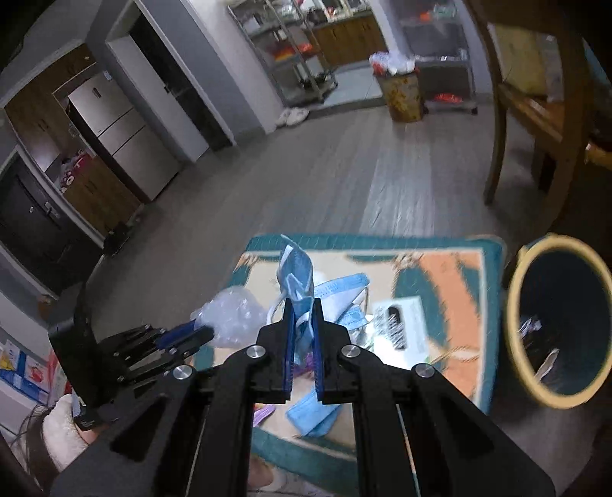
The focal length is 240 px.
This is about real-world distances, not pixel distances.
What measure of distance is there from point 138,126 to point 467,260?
2.91 metres

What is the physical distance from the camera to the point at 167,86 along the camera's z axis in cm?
183.6

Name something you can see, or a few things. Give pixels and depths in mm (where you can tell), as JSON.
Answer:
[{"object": "blue face mask", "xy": [297, 270]}, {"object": "white medicine box", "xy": [400, 325], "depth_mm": 301}, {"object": "yellow-rimmed bin", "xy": [560, 321]}, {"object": "cushion", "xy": [451, 268], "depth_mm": 309}, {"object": "fridge", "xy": [122, 134], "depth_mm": 1706}]

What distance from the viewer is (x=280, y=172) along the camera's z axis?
1.22m

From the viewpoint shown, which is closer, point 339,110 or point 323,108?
point 339,110

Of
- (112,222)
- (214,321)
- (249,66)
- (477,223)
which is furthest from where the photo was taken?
(112,222)

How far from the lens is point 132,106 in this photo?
170.9 cm

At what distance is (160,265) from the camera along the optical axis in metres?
1.21

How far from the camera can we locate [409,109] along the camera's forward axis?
975 mm

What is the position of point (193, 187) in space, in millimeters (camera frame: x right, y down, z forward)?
(-910, -522, 1751)

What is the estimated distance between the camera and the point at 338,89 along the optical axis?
6.385ft

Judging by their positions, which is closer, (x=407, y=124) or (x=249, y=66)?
(x=407, y=124)

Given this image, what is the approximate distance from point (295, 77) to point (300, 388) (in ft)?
8.72

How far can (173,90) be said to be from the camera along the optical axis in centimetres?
197.0

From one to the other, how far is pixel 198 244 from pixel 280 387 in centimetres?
119.7

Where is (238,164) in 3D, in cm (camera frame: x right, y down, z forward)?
(-47.4, -61.5, 157.8)

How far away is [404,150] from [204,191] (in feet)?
4.42

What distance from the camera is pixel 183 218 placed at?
143.7 centimetres
